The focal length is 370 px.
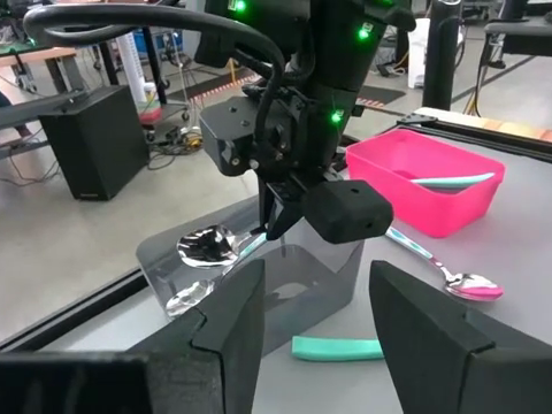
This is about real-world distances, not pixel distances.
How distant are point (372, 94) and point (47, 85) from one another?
9.312 feet

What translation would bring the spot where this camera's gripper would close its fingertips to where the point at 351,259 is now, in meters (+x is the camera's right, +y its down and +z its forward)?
(0.058, 0.029, 0.240)

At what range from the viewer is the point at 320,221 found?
0.248m

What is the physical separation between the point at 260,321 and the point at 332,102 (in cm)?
19.9

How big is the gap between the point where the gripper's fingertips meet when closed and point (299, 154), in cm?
17.3

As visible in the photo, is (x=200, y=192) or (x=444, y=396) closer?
(x=444, y=396)

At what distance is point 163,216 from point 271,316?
196.3 cm

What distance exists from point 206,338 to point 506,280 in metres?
0.417

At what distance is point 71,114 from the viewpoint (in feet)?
6.755

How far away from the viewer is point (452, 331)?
64mm

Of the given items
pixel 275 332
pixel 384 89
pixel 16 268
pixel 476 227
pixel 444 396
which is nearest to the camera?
pixel 444 396

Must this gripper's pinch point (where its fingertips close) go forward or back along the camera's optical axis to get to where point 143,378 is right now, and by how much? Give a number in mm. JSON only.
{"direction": "back", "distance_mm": 74}

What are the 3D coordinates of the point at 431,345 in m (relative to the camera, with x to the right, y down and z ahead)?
(0.030, 0.026, 0.069)

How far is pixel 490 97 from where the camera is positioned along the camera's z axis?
3341 mm

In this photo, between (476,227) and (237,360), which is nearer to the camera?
(237,360)

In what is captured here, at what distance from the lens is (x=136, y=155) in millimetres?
2648

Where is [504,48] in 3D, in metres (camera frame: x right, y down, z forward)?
(0.573, -0.397, 0.916)

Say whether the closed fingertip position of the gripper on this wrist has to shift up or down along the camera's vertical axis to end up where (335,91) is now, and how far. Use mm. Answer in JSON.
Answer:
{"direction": "up", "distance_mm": 99}

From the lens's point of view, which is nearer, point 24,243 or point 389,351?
point 389,351

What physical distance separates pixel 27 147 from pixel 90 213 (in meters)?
0.803

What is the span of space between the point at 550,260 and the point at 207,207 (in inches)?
76.74

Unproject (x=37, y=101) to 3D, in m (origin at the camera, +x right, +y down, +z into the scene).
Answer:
(-1.496, -0.660, 2.359)

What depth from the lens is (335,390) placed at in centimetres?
30.4

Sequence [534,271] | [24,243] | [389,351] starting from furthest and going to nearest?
[24,243], [534,271], [389,351]

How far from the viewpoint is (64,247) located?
199.3 centimetres

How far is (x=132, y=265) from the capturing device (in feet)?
5.993

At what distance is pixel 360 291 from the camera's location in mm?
395
